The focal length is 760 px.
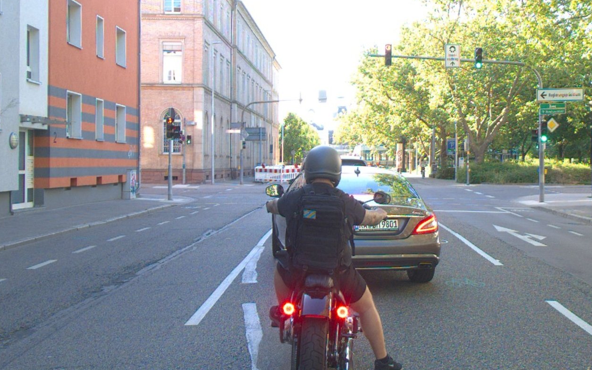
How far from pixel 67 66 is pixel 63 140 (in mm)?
2194

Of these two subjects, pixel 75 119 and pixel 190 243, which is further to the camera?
pixel 75 119

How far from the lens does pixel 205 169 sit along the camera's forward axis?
4923cm

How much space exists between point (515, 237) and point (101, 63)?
16.8 meters

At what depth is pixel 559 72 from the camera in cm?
4828

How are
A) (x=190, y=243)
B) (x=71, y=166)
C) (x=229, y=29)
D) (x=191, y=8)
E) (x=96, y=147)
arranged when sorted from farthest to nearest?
1. (x=229, y=29)
2. (x=191, y=8)
3. (x=96, y=147)
4. (x=71, y=166)
5. (x=190, y=243)

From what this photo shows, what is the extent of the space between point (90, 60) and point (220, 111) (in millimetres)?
29843

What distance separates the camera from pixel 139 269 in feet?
37.9

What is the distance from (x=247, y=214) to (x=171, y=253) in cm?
936

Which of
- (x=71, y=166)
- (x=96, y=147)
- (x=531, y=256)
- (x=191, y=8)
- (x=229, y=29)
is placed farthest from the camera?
(x=229, y=29)

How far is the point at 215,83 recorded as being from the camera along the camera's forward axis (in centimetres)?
5418

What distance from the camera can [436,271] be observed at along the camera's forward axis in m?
9.48

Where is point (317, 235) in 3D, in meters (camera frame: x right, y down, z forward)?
(0.13, 0.30, 4.80)

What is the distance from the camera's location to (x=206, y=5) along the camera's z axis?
5004cm

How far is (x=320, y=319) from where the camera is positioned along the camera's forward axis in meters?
4.47

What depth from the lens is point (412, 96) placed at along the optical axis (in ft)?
231

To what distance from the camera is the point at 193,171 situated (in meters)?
48.7

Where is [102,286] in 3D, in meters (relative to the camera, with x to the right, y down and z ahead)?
(-2.45, 1.22, 9.96)

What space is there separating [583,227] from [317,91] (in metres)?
34.0

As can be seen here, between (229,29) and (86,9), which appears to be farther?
(229,29)

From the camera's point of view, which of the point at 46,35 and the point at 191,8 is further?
the point at 191,8

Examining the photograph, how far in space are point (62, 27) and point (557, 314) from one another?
19.2 meters

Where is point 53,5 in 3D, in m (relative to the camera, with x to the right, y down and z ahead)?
(-6.97, -4.94, 22.45)
